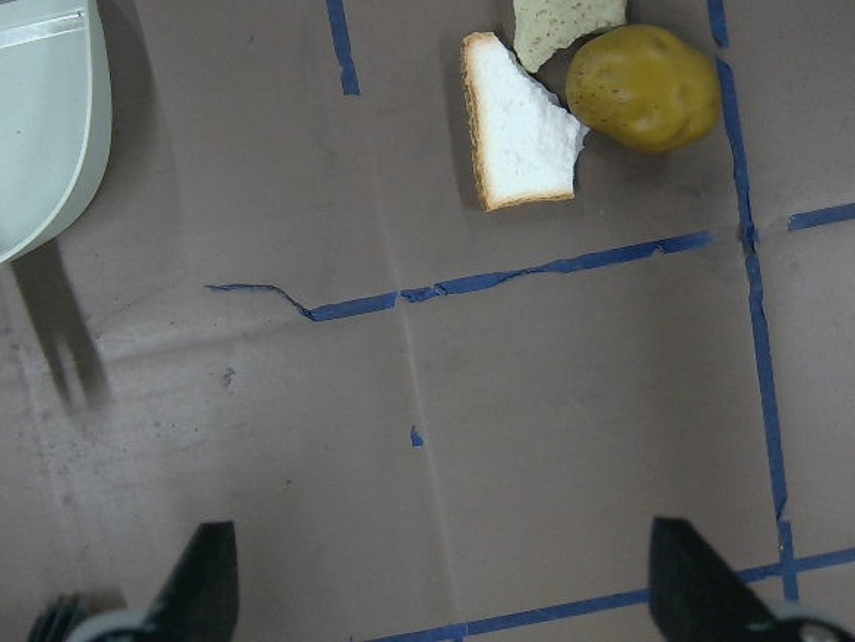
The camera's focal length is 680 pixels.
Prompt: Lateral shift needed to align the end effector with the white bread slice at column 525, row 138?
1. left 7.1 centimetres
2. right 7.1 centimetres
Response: 2

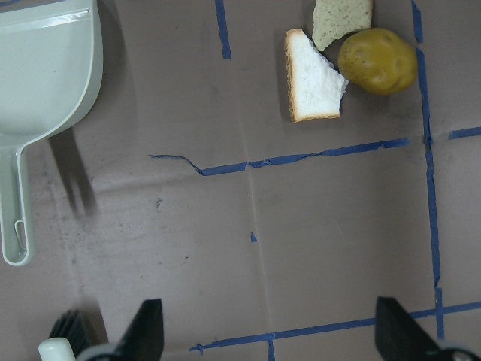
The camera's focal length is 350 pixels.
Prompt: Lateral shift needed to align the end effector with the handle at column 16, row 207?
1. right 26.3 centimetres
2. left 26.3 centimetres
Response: 2

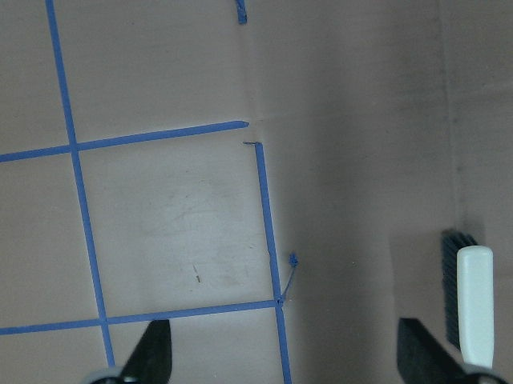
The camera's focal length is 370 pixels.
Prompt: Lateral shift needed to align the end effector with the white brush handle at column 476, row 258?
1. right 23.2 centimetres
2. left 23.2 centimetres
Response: 1

